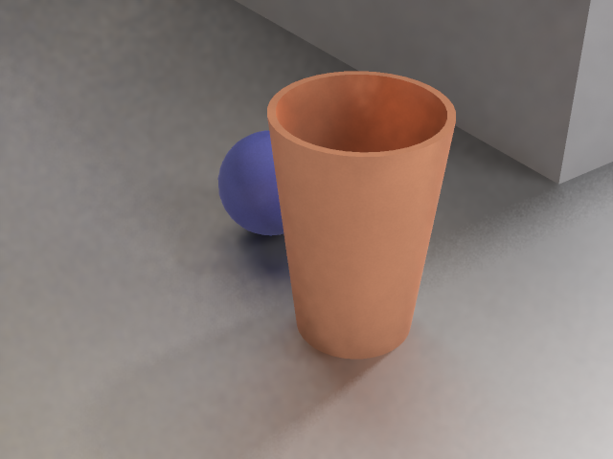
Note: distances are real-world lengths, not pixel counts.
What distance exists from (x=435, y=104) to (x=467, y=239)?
0.351ft

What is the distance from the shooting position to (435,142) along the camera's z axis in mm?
314

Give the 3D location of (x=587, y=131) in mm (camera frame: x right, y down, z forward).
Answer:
(139, -48, 468)

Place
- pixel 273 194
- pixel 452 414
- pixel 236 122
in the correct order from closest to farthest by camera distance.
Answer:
pixel 452 414
pixel 273 194
pixel 236 122

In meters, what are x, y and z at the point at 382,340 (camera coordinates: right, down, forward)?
(0.029, 0.043, 0.363)

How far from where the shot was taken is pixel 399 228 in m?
0.33

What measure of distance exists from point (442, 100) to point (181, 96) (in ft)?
0.83

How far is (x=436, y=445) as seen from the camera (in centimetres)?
33.0

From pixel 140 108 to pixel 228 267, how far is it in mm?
166

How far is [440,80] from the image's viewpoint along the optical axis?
526 millimetres

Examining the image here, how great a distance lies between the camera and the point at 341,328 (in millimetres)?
357

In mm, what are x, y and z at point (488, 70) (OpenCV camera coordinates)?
(94, -82, 491)

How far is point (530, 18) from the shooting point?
0.46 m

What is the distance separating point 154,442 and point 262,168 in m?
0.13

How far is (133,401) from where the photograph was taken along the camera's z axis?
1.140 feet

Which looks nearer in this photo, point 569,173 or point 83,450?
point 83,450

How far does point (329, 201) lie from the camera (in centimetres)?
32.0

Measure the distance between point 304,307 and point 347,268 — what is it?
0.111ft

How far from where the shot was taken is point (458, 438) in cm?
33.2

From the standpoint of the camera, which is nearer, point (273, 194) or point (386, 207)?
point (386, 207)

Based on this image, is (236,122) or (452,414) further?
(236,122)

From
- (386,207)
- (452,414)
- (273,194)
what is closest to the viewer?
(386,207)

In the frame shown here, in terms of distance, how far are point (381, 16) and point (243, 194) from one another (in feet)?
0.63
